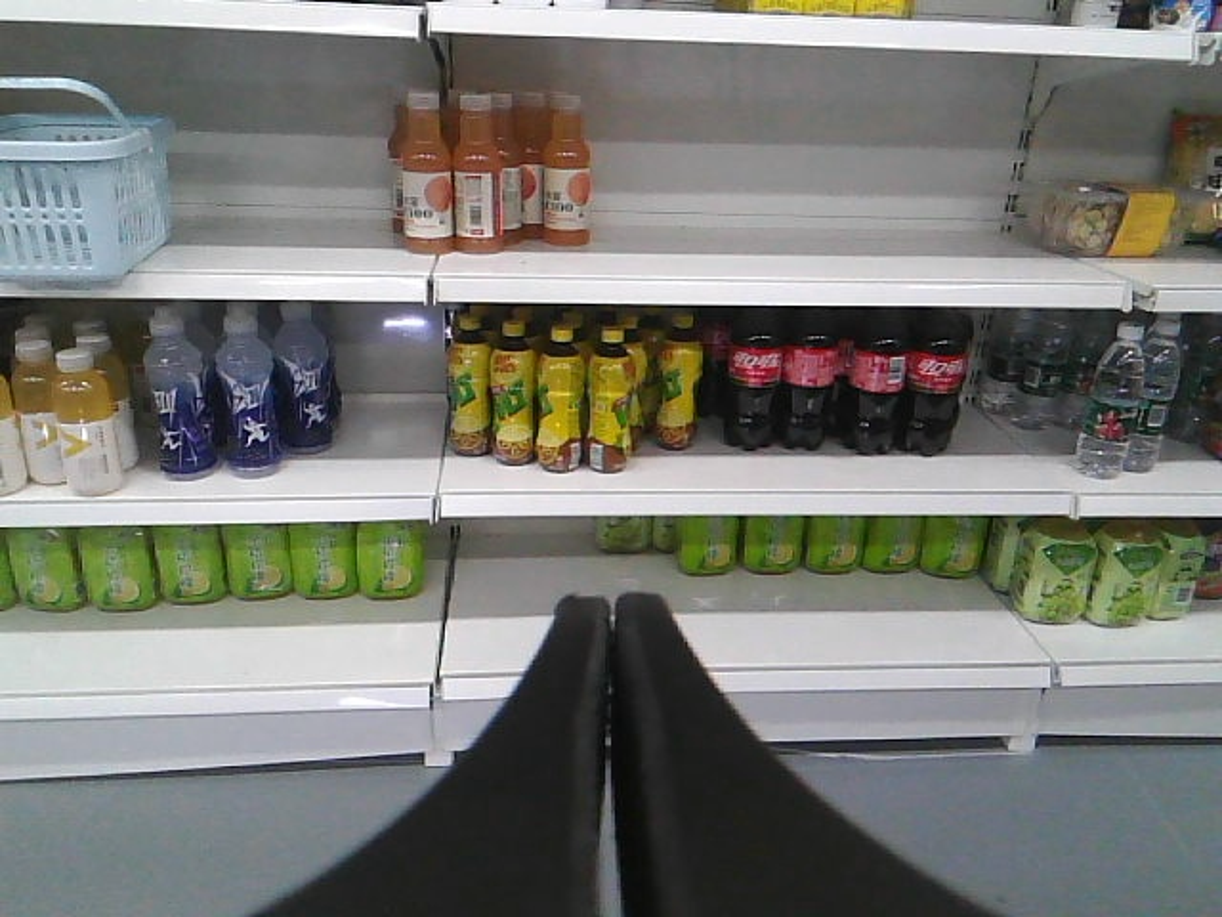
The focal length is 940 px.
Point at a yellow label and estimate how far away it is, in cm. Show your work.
Position in the image: (1148, 214)
Edges: (1136, 256), (1149, 189)
Span in pixels = √((1149 − 1136)² + (256 − 189)²) = 68 px
Real span ≈ 9.6 cm
Depth = focal length × real span ÷ span in pixels = 940 × 9.6 ÷ 68 = 132.7 cm
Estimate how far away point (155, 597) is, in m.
1.444
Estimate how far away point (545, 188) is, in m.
1.133
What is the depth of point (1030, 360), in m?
1.518
